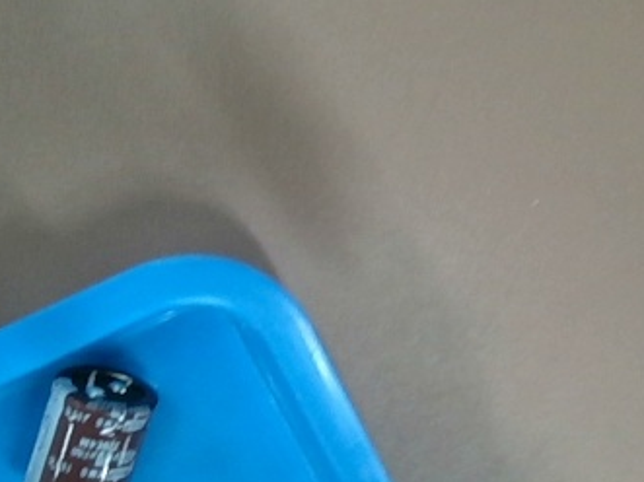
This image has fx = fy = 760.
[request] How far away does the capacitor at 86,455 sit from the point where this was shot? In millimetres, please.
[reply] 219 mm, roughly.
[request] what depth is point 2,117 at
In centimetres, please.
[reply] It's 22.8 cm away.
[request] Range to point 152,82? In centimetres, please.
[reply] About 23.1 cm.
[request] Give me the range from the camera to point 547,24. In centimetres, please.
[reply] I'd estimate 24.0 cm.
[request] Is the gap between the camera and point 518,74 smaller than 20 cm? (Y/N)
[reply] N.
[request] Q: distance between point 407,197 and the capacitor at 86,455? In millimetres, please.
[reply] Straight line: 124 mm.
